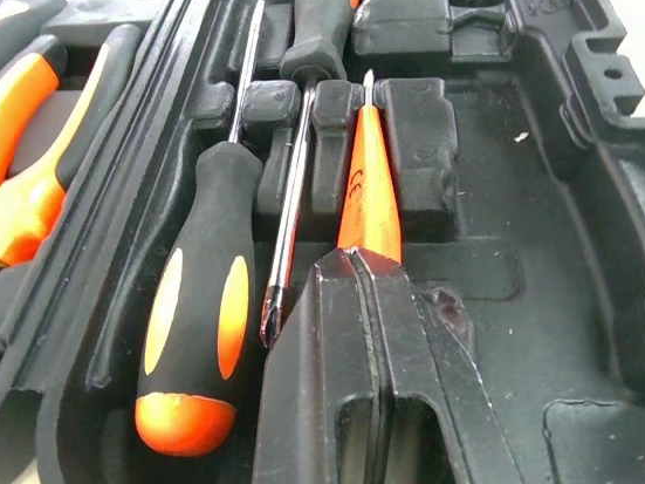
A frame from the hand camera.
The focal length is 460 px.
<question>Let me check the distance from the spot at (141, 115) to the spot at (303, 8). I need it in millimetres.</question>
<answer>79 millimeters</answer>
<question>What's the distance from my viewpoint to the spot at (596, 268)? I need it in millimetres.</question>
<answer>123 millimeters</answer>
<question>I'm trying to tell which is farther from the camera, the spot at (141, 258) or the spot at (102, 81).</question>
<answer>the spot at (102, 81)</answer>
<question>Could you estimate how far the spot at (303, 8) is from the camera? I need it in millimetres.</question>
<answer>178 millimeters</answer>
